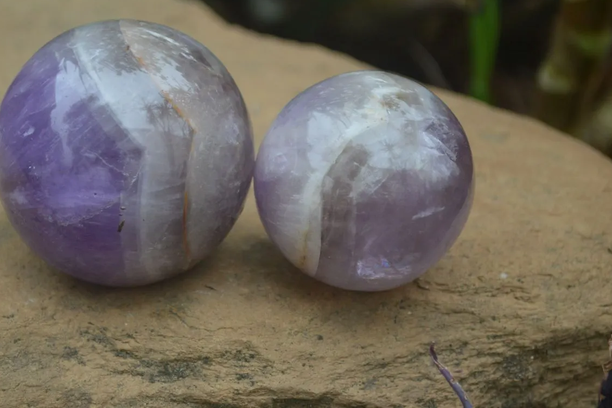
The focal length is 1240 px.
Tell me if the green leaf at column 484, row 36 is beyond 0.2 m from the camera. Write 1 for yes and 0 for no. 1
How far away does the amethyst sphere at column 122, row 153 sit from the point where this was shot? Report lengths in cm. approx. 27.0 cm
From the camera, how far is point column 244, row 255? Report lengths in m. approx. 0.302 m
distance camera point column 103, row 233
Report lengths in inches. approx. 10.8 in
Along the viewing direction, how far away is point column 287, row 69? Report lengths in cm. approx. 38.6 cm
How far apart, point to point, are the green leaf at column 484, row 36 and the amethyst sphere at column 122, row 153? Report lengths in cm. approx. 22.0 cm
